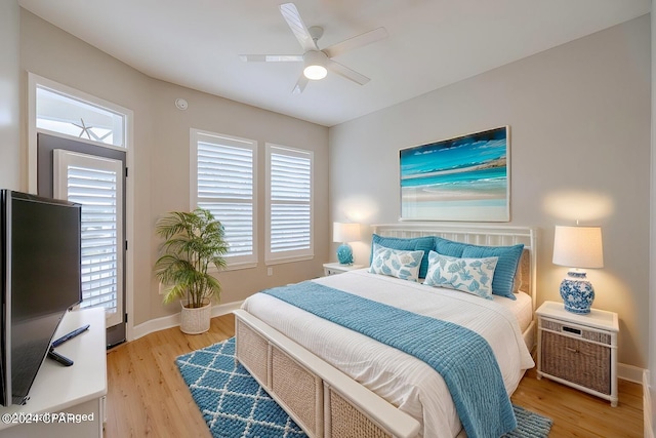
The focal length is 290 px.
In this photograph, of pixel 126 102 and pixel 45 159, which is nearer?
pixel 45 159

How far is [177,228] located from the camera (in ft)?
10.8

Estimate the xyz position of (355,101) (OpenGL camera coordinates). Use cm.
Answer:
(36, 157, -383)

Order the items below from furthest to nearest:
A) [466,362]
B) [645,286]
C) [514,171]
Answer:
[514,171] > [645,286] > [466,362]

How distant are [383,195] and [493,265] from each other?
189cm

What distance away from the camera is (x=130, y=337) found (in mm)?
3008

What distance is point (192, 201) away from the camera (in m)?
3.55

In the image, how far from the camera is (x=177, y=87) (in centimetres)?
342

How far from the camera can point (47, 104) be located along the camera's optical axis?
92.4 inches

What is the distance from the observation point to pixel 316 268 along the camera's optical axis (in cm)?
484

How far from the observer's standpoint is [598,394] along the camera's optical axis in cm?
208

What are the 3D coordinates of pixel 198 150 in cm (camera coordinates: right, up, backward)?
(-162, 86, -359)

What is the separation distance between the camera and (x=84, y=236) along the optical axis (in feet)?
8.29

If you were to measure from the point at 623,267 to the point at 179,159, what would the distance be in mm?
4464

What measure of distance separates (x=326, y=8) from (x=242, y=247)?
2.93 meters

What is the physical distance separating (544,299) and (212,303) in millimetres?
3717

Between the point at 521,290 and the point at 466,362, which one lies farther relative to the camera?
the point at 521,290

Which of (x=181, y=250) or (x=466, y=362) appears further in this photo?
(x=181, y=250)

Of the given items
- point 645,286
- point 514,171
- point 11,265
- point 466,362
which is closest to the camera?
point 11,265

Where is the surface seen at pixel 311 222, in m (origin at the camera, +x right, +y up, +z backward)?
(-0.28, -0.05, -4.78)

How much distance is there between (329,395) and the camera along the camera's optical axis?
60.9 inches

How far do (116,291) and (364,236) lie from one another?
10.2 feet

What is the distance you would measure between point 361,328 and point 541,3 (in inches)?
103
